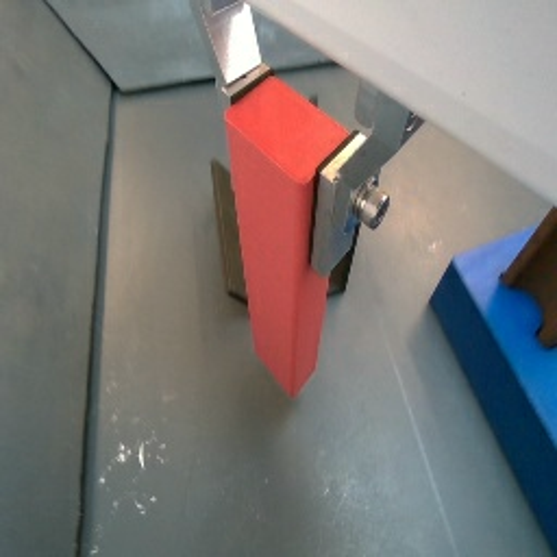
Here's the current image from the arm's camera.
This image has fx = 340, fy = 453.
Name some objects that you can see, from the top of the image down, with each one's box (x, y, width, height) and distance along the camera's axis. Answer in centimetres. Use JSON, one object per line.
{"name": "brown plastic part", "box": [211, 159, 146, 143], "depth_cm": 32.1}
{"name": "brown plastic part", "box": [500, 207, 57, 141], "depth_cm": 23.9}
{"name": "blue block", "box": [431, 228, 126, 325], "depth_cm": 24.1}

